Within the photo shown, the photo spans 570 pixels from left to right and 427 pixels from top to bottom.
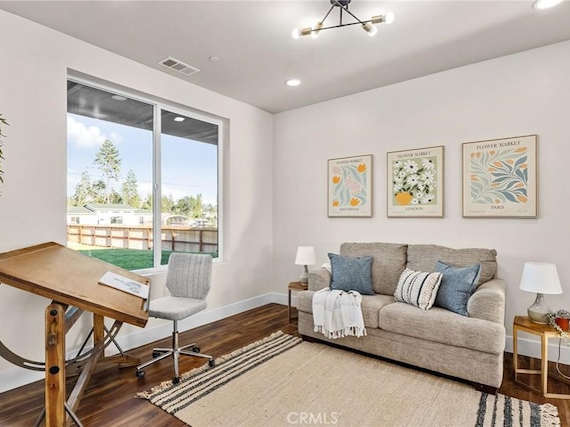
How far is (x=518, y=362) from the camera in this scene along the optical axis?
10.0 ft

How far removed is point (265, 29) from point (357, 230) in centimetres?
248

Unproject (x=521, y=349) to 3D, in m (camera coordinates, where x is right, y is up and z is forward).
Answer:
(2.17, -1.25, 3.19)

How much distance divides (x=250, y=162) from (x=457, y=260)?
110 inches

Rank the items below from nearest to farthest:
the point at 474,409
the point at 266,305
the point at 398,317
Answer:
1. the point at 474,409
2. the point at 398,317
3. the point at 266,305

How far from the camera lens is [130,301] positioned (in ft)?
6.95

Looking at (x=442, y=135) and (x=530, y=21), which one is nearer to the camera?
(x=530, y=21)

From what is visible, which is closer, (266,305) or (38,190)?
(38,190)

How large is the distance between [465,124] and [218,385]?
3346 mm

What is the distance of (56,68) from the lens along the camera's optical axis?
2.75 m

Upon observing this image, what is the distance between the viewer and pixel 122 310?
1.91m

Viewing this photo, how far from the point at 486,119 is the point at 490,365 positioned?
7.44 feet

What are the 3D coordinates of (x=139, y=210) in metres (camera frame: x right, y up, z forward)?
(-1.53, 0.03, 3.55)

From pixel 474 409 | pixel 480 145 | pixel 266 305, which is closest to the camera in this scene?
pixel 474 409

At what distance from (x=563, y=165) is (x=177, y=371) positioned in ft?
12.2

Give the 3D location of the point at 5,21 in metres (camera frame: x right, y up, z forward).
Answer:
(-2.06, 1.42, 2.47)

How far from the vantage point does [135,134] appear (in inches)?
139

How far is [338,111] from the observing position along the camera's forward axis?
4399 millimetres

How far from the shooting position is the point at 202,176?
14.0 feet

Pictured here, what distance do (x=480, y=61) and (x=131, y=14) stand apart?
3192 millimetres

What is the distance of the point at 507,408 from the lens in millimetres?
2318

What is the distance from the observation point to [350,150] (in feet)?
14.1

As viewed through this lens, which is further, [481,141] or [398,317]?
[481,141]
